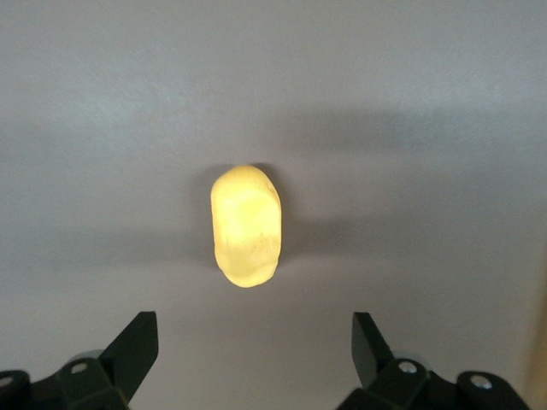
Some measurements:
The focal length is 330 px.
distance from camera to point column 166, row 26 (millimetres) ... 248
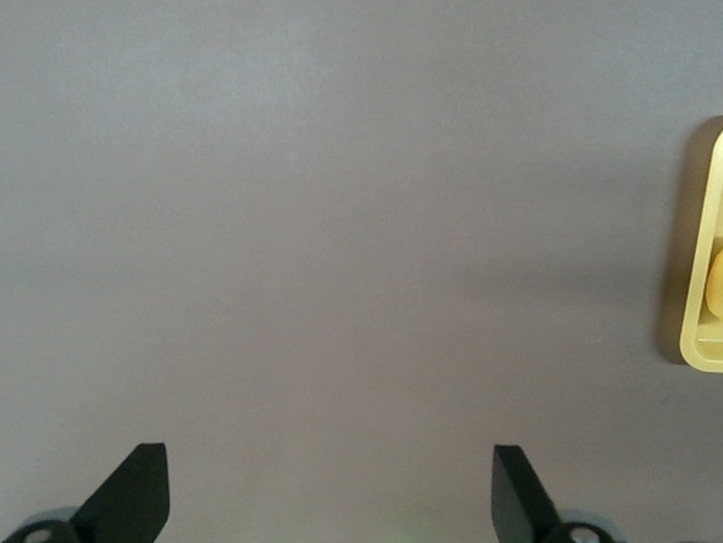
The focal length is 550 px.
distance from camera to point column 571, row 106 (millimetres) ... 540
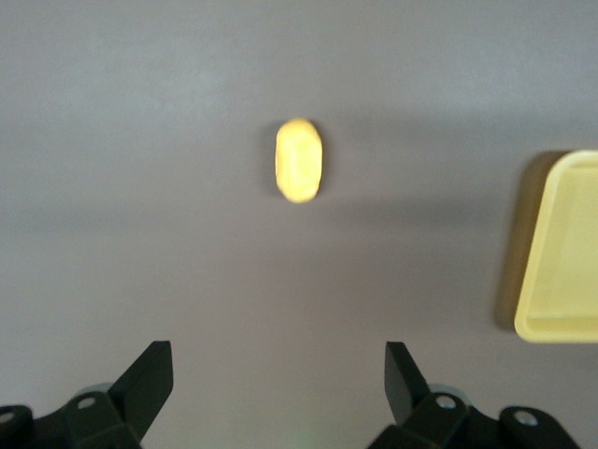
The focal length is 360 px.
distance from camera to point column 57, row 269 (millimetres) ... 498
